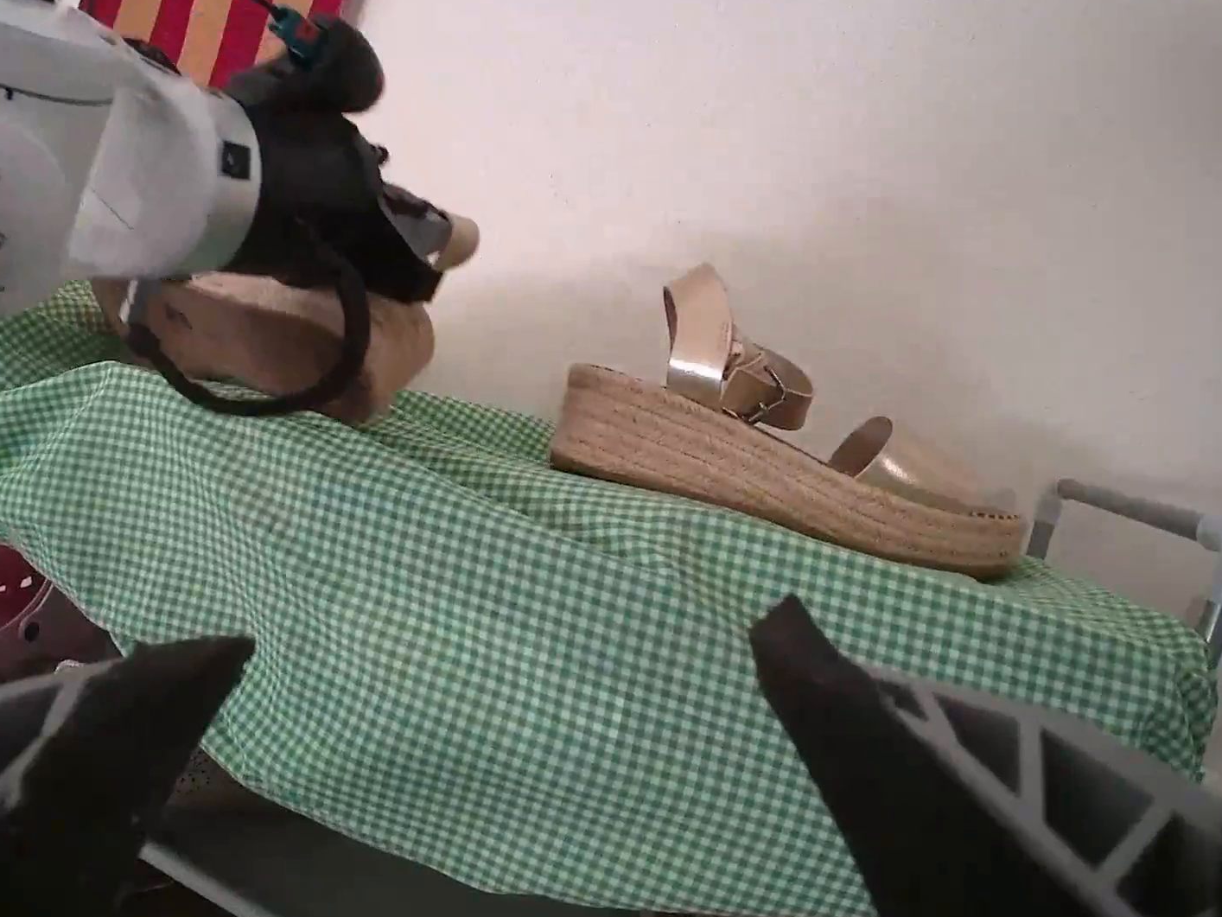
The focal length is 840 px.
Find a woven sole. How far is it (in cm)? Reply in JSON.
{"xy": [626, 430], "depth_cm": 42.6}
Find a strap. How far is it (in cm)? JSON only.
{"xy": [718, 371], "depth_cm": 40.6}
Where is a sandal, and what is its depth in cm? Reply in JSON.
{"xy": [887, 496], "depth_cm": 39.9}
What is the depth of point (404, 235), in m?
0.369
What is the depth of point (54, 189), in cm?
24.3
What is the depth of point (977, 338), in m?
0.593
